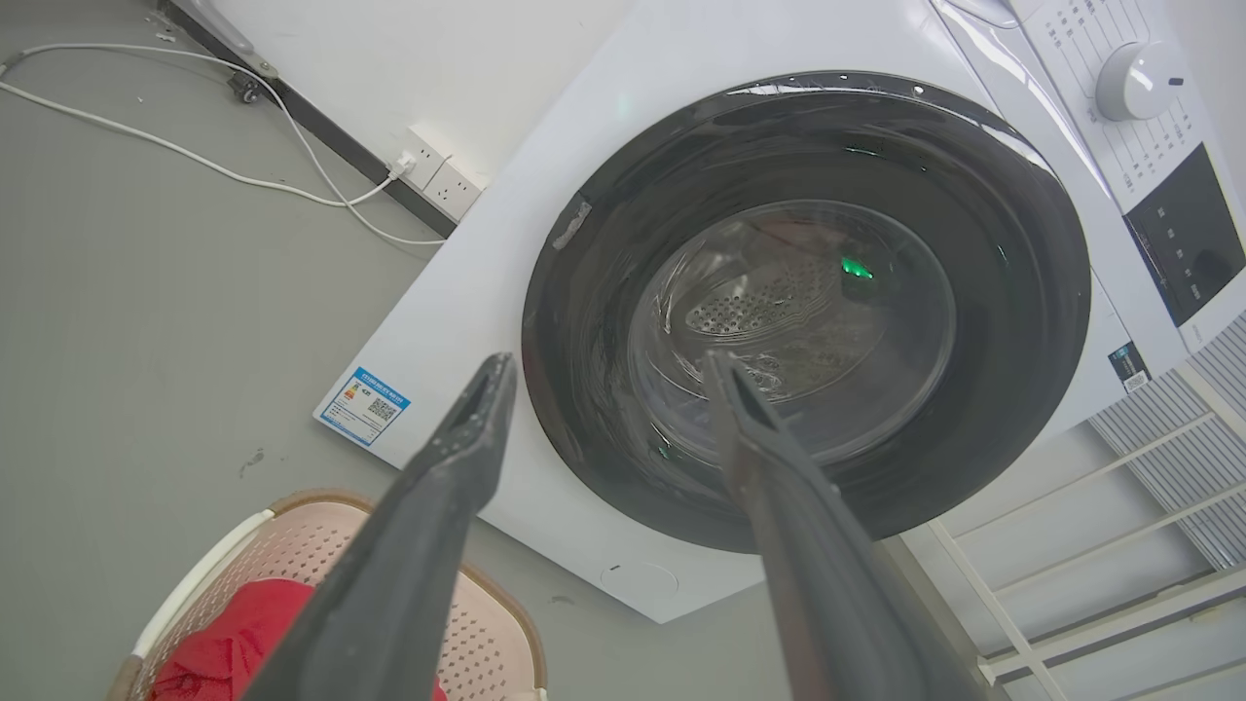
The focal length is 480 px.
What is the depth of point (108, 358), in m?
0.494
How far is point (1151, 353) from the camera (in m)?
0.486
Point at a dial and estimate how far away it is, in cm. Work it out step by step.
Position in the image: (1140, 84)
Edge pixels: (1138, 42), (1142, 119)
Size in pixels = √((1142 - 1138)² + (119 - 42)²) = 77 px
Physical size ≈ 5.9 cm
Distance = focal length · physical size / size in pixels = 480 · 5.9 / 77 = 36.8 cm
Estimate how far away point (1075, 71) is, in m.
0.353
